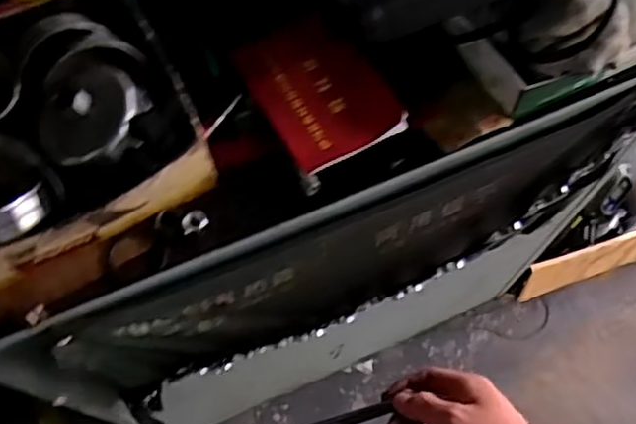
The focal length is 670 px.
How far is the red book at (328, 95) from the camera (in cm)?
57.5
